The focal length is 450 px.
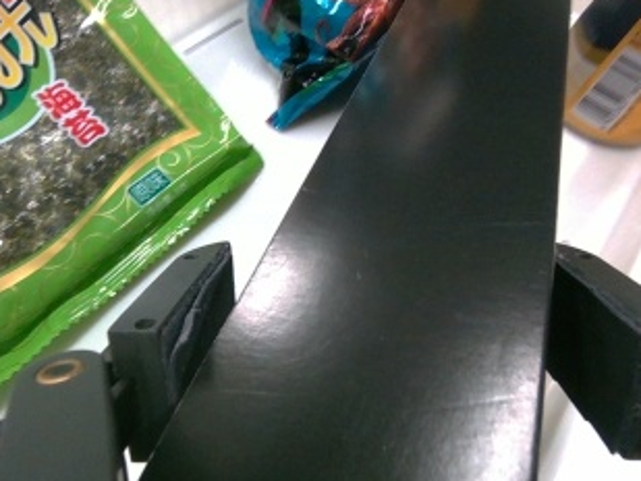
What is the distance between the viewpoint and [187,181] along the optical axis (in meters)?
0.152

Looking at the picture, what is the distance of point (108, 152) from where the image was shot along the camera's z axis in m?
0.142

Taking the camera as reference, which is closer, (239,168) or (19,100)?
(19,100)

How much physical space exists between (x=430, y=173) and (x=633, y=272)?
132mm

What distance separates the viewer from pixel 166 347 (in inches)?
2.63

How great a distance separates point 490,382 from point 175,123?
129 millimetres

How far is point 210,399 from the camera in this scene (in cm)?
6.2

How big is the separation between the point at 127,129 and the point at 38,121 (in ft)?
0.079

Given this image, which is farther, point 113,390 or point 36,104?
point 36,104

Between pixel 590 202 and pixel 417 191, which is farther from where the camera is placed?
pixel 590 202

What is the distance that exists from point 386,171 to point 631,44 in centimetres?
13.8

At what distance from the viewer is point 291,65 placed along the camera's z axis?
174 mm

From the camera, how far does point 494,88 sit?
4.10 inches

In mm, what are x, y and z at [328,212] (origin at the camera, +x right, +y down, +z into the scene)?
(2, -5, 86)

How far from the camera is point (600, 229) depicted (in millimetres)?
178

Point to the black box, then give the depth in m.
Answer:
[417,266], 0.076 m

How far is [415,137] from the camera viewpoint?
0.096 m

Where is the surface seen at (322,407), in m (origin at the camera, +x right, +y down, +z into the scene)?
(0.000, 0.022, 0.060)
